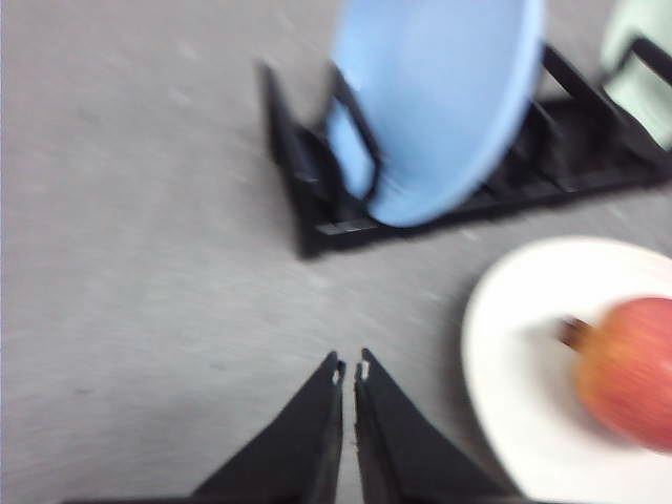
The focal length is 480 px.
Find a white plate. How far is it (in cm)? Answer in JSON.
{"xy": [561, 457], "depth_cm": 25.8}
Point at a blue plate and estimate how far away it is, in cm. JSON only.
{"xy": [439, 72], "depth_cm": 32.4}
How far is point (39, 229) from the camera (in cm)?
33.8
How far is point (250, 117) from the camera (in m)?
0.434
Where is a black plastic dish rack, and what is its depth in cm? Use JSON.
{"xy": [544, 165], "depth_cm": 34.9}
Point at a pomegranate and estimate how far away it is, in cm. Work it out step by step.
Location: (624, 366)
Opposite edges: (617, 305), (617, 433)
Apparent size = 433 - 305 = 128 px
Actual size ≈ 6.3 cm
Depth = focal length · actual size / apparent size = 480 · 6.3 / 128 = 23.6 cm
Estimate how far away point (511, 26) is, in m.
0.251
